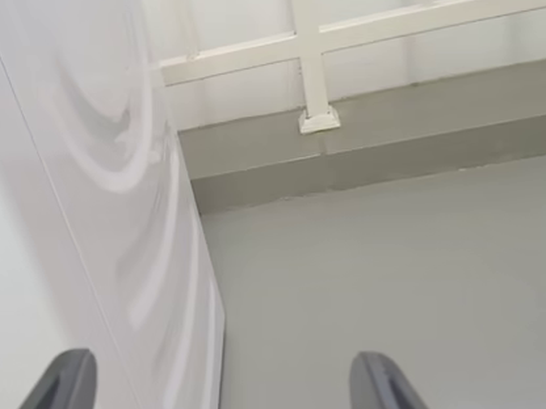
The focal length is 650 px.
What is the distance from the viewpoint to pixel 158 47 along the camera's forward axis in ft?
4.099

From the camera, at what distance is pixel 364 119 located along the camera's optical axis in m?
1.273

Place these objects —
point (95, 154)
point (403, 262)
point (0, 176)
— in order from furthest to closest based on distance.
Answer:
point (403, 262), point (95, 154), point (0, 176)

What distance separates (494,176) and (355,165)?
22.7cm

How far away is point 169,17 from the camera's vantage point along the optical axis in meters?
1.236

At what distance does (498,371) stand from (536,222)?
0.324 metres

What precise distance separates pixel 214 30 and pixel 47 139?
0.923m

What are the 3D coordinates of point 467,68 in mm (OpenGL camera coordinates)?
(370, 256, -1353)

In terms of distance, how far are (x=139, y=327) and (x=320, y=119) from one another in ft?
2.754

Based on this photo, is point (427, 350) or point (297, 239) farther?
point (297, 239)

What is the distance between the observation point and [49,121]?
0.381 metres

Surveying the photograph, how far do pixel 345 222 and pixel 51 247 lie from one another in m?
0.777

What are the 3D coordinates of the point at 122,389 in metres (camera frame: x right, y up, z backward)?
(-0.102, -0.124, -0.415)

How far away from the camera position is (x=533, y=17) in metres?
1.312

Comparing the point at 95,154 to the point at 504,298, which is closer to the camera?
the point at 95,154

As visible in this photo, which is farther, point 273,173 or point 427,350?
point 273,173

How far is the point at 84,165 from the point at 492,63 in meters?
1.095

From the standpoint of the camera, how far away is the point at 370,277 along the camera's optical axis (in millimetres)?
936

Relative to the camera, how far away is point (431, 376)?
73.4cm

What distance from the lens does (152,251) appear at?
1.853ft

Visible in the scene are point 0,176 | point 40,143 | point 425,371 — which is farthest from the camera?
point 425,371

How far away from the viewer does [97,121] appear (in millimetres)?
476

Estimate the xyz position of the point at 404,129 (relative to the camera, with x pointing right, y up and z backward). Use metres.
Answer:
(0.226, 0.127, -1.200)
